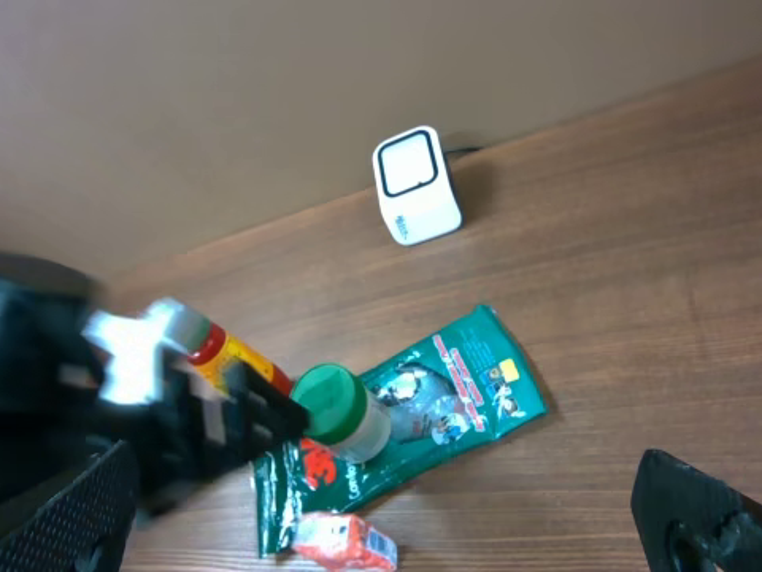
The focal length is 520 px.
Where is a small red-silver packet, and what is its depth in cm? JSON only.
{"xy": [338, 541], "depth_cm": 37.1}
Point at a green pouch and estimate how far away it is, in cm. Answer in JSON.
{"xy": [456, 390], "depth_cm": 47.0}
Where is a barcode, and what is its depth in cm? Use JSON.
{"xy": [378, 542], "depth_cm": 39.5}
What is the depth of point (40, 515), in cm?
7.0
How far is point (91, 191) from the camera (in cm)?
83.0
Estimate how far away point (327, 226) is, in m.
0.76
